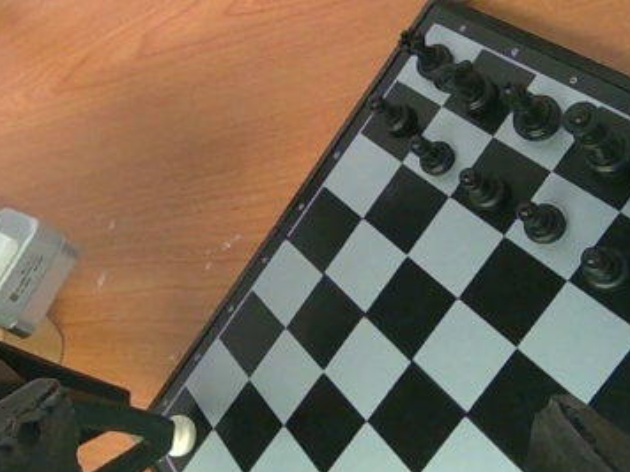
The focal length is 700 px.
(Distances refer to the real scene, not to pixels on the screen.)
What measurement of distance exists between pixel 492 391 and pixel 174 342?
0.664ft

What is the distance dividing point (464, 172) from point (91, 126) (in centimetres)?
34.6

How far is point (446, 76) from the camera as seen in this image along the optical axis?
28.2 cm

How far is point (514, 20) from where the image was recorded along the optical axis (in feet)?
1.048

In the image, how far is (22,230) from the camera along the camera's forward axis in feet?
0.853

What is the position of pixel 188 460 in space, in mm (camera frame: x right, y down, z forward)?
(-63, 111, 352)

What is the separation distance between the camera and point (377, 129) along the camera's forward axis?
0.333m

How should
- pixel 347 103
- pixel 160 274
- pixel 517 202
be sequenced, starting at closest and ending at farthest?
pixel 517 202 → pixel 347 103 → pixel 160 274

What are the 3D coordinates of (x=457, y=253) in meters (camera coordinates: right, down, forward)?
(0.059, 0.007, 0.291)

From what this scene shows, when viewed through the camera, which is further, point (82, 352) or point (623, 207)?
point (82, 352)

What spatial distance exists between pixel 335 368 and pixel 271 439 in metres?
0.046

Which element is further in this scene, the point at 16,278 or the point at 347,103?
the point at 347,103

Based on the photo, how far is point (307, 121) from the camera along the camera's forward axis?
386mm

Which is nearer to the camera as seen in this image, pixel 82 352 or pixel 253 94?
pixel 253 94

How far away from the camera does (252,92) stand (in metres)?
0.420

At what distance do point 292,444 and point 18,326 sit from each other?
130 mm

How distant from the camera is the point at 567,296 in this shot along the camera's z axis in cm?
25.9

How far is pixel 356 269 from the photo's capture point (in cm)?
32.0

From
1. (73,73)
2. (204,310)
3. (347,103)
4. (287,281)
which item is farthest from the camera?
(73,73)

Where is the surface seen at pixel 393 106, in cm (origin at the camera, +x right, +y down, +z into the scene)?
(3.6, -6.0, 31.7)

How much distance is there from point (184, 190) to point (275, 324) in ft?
0.439

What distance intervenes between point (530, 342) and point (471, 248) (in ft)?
0.147

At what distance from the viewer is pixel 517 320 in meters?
0.268
